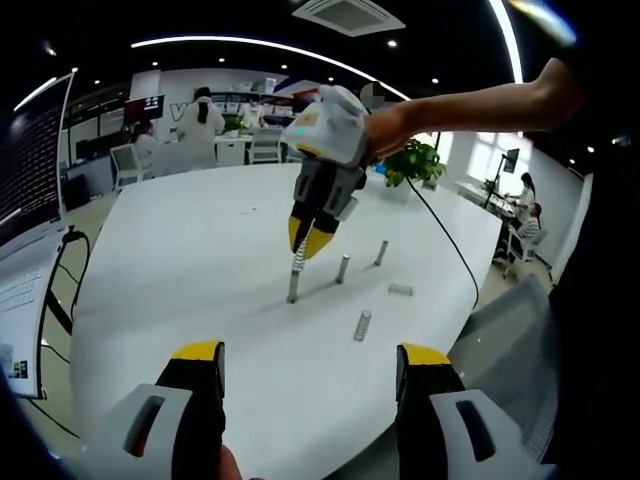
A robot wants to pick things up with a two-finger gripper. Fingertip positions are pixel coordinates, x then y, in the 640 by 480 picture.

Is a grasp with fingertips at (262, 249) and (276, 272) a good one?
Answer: No

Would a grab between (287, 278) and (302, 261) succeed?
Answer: Yes

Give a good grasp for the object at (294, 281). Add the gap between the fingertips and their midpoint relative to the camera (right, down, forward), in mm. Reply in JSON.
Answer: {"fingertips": [[287, 260], [303, 277]], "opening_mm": 41, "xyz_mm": [-27, 26, 289]}

